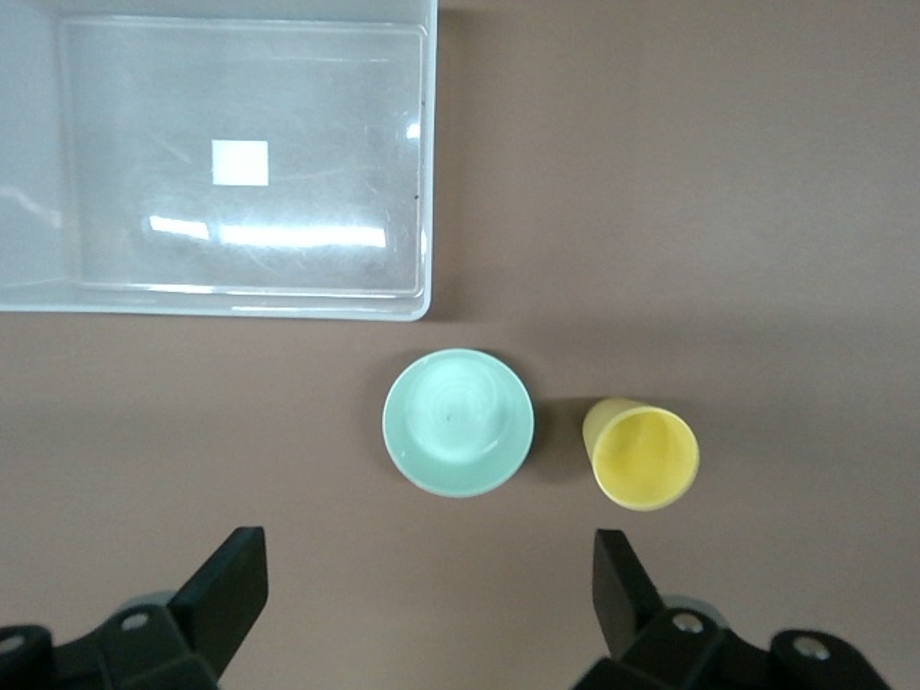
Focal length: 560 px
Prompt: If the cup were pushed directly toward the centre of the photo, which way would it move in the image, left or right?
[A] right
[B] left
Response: B

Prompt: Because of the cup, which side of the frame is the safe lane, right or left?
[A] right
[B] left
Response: B

